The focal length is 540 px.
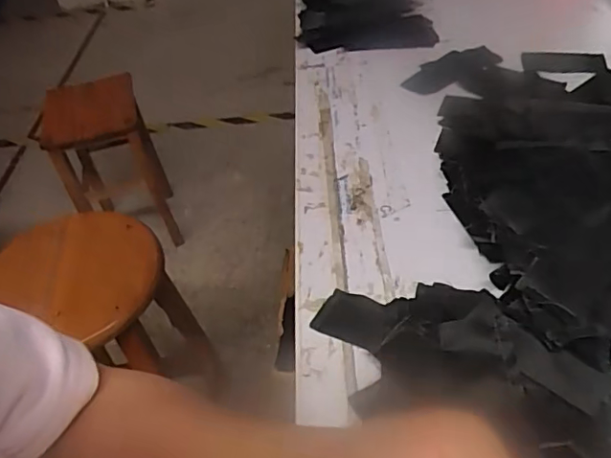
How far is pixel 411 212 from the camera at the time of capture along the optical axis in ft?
2.047

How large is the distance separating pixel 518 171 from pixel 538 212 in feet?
0.165

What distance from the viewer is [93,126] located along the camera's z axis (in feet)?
4.729

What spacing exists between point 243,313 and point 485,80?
93.4cm

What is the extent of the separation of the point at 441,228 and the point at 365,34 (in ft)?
1.575

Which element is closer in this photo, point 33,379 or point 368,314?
point 33,379

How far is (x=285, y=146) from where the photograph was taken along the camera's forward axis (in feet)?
6.449

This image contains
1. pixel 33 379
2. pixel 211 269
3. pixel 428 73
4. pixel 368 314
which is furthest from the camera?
pixel 211 269

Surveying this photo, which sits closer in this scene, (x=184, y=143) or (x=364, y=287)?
(x=364, y=287)

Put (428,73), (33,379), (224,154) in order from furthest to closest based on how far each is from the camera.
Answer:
(224,154) > (428,73) > (33,379)

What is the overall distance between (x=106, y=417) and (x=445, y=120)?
23.73 inches

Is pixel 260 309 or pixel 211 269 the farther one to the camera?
pixel 211 269

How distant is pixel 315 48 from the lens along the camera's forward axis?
0.957 metres

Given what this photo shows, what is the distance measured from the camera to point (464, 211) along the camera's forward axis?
58.6cm

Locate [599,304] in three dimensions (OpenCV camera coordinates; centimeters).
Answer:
(24.5, 6.3, 45.4)

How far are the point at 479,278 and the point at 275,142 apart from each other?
1.540m

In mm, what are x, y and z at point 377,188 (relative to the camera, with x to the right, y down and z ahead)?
(88, -50, 662)

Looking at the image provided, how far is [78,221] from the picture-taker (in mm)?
932

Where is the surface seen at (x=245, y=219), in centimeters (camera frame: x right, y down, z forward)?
(-19.3, -2.9, 174.8)

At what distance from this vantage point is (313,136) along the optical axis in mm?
748

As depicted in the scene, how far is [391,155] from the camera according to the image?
2.308 feet

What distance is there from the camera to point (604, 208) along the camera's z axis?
499 mm

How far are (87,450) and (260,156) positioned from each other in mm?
1728
